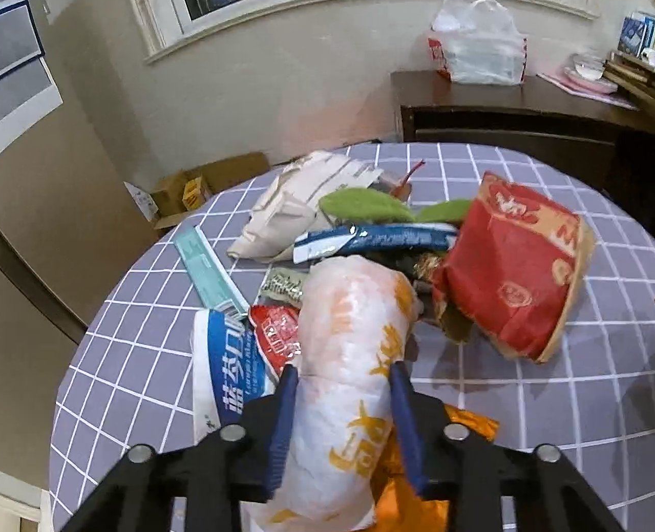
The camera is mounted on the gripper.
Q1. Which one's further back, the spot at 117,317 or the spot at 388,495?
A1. spot at 117,317

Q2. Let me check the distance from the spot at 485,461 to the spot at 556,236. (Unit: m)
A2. 0.141

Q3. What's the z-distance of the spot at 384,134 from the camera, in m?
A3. 1.071

